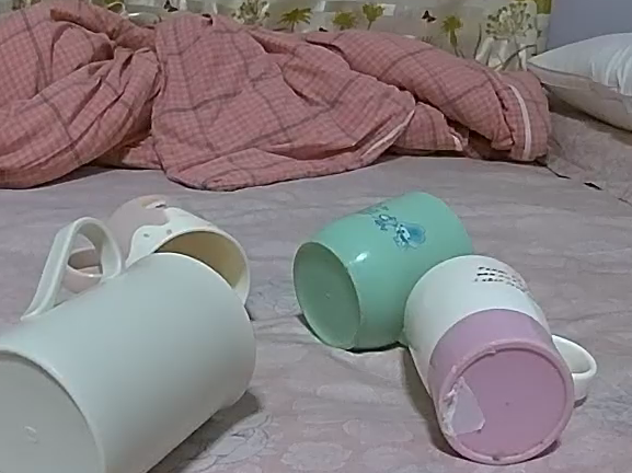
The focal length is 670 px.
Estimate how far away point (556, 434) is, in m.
0.286
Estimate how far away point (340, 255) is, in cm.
39.2
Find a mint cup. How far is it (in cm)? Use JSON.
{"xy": [372, 263], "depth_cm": 38.8}
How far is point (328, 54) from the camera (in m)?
1.076
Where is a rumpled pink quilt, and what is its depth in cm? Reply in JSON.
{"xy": [99, 93], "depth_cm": 96.8}
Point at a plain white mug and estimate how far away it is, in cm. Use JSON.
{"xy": [115, 383], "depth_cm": 23.6}
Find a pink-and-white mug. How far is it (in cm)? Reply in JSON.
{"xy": [487, 356], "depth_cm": 27.9}
